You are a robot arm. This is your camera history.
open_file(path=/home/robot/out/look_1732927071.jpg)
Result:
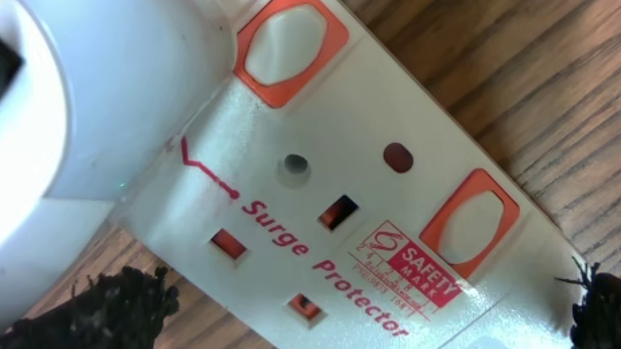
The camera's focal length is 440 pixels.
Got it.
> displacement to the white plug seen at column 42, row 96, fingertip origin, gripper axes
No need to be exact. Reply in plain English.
4 centimetres to the left, 6 centimetres up and 3 centimetres back to reach the white plug seen at column 42, row 96.
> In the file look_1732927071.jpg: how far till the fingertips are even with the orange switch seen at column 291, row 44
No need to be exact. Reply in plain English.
1 centimetre from the fingertips.
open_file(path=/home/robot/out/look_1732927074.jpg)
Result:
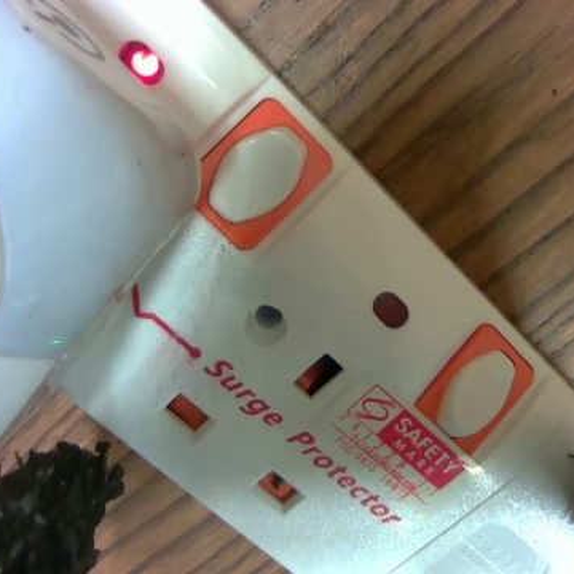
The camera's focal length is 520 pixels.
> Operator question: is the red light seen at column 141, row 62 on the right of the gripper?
no
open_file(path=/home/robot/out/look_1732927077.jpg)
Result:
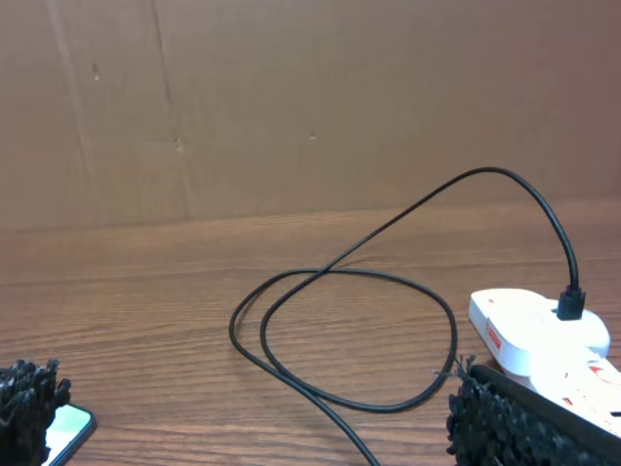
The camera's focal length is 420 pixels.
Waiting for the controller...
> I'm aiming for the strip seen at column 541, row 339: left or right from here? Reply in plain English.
Should be right.
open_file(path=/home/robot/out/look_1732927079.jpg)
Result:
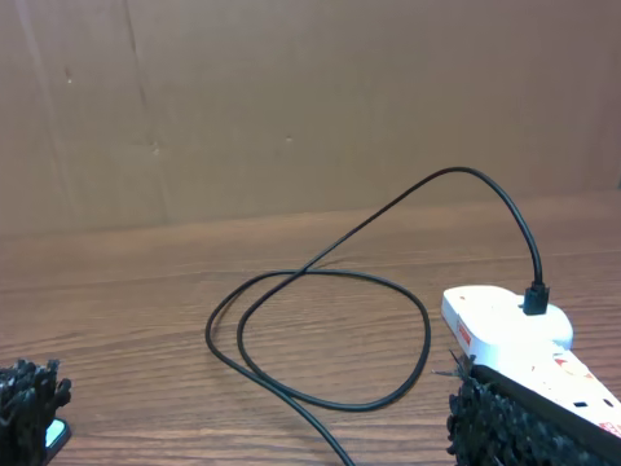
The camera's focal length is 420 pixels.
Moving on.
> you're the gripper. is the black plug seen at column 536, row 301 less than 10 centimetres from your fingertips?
no
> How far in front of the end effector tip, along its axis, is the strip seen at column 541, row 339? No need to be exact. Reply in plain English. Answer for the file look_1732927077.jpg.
Roughly 15 centimetres.
